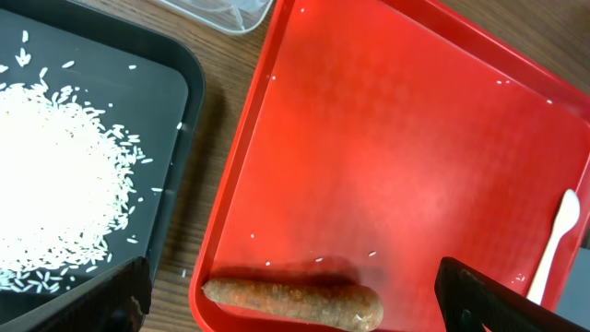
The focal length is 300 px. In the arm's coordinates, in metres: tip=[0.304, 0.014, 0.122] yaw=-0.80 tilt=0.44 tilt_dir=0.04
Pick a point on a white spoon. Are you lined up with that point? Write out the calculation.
White spoon: at (568, 213)
Spot straight below the gripper: (239, 187)
Error right in the picture: about 0.363 m
Error up in the picture: about -0.046 m
Picture right, in the arm's axes = (cos(yaw), sin(yaw)) = (cos(-0.80), sin(-0.80)) = (0.697, -0.717)
Picture up, in the arm's axes = (-sin(yaw), cos(yaw)) = (0.717, 0.697)
Move = error right * picture right + error up * picture up = 0.363 * (0.697, -0.717) + (-0.046) * (0.717, 0.697) = (0.220, -0.292) m
Target = tip + move = (0.304, 0.014) + (0.220, -0.292) = (0.524, -0.278) m
Distance to move = sqrt(0.220^2 + (-0.292)^2) = 0.366 m
Lined up (within 0.02 m)? 0.366 >= 0.02, so no
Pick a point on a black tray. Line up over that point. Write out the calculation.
Black tray: at (154, 92)
Spot straight below the gripper: (239, 187)
Error right in the picture: about -0.055 m
Error up in the picture: about 0.066 m
Picture right, in the arm's axes = (cos(yaw), sin(yaw)) = (cos(-0.80), sin(-0.80)) = (0.697, -0.717)
Picture up, in the arm's axes = (-sin(yaw), cos(yaw)) = (0.717, 0.697)
Move = error right * picture right + error up * picture up = -0.055 * (0.697, -0.717) + 0.066 * (0.717, 0.697) = (0.009, 0.085) m
Target = tip + move = (0.304, 0.014) + (0.009, 0.085) = (0.313, 0.099) m
Distance to move = sqrt(0.009^2 + 0.085^2) = 0.085 m
Lined up before the move (within 0.02 m)? 0.085 >= 0.02, so no
